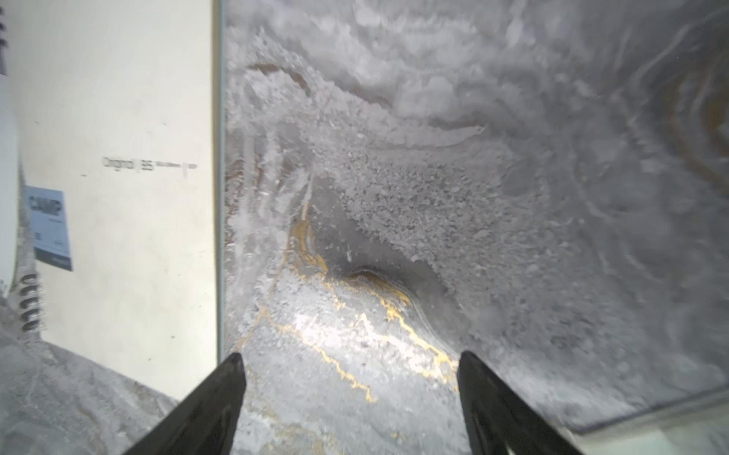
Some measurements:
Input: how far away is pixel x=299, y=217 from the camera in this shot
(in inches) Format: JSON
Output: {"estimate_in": 5.2}
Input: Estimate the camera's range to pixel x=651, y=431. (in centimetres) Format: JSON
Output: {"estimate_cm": 9.6}
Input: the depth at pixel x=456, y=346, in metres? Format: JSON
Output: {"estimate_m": 0.114}
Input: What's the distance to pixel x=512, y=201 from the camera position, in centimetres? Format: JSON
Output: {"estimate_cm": 10.2}
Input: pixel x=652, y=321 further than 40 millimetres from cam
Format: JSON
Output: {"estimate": true}
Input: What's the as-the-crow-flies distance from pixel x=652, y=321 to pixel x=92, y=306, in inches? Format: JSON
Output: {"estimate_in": 12.4}
